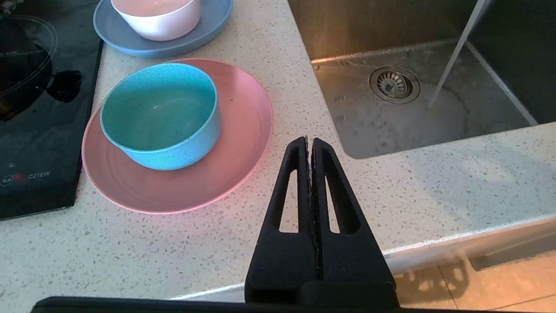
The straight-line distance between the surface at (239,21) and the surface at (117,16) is 17.8 cm.
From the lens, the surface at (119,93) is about 29.4 cm away.
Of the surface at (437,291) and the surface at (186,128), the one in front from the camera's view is the surface at (186,128).
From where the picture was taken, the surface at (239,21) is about 43.8 cm away.
